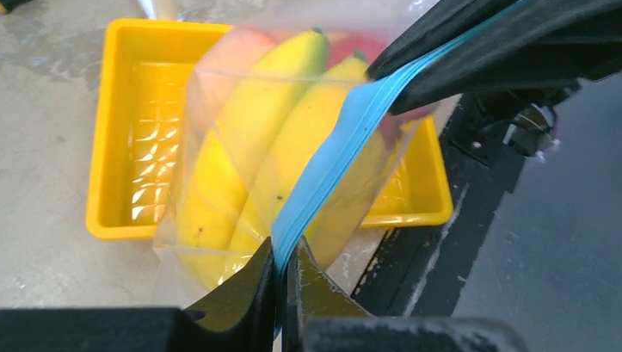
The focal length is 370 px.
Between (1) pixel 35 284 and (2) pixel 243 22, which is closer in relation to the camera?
(1) pixel 35 284

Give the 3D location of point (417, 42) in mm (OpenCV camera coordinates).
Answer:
(26, -33, 92)

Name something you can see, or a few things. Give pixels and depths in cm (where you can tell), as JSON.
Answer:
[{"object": "yellow tray", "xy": [120, 124], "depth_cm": 39.5}, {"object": "zip-top bag", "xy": [211, 89]}]

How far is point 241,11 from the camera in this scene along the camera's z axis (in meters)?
0.517

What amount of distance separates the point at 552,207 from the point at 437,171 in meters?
0.213

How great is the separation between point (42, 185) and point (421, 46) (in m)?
0.434

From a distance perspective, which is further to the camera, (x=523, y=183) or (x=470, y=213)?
(x=523, y=183)

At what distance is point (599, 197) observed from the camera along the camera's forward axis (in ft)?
1.732

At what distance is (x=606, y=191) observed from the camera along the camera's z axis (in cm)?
53.5

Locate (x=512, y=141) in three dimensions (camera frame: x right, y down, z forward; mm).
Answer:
(287, -49, 528)

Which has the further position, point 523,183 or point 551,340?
point 523,183

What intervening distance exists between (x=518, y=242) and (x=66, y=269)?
52.7 cm

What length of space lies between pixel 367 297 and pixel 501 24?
0.377 m

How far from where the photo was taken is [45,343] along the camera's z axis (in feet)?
0.099

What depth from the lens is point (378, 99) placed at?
0.323 ft

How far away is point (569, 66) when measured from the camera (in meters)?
0.122

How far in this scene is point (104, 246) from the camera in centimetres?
38.1

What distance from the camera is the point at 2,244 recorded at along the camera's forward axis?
36.2 centimetres
